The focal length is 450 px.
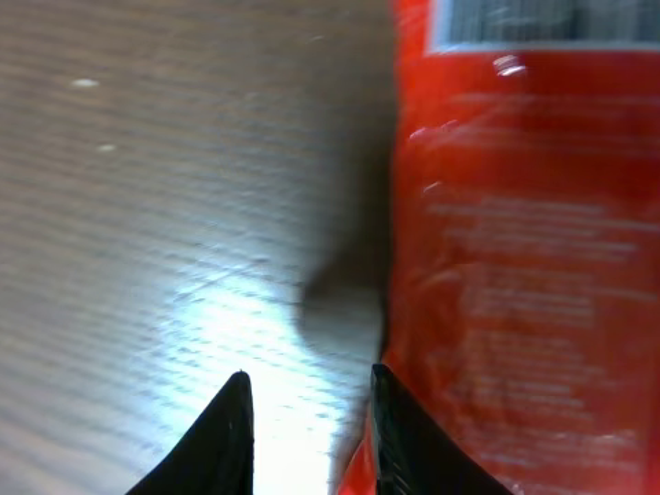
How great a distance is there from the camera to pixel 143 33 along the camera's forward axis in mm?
111

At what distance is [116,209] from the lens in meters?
0.12

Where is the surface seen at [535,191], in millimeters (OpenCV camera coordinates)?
(45, -12, 101)

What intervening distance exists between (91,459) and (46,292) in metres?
0.05

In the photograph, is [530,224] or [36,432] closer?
[530,224]

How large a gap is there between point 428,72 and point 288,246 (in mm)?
53

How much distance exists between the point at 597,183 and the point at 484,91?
0.03 m

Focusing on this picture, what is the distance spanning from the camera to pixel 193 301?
0.12 m

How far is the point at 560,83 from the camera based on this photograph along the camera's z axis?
0.10 m

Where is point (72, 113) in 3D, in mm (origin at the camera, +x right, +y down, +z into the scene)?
(-69, -36, 115)

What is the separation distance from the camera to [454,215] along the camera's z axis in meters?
0.10

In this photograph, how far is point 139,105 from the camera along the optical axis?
0.11 meters

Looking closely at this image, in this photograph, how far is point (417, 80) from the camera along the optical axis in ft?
0.34

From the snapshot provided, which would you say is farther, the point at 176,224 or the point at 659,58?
the point at 176,224

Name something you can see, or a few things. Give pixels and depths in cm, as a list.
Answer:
- white printed panel (567, 21): 9.6 cm

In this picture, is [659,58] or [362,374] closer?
[659,58]

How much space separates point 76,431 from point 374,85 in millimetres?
131

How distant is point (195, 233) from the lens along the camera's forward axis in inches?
4.63
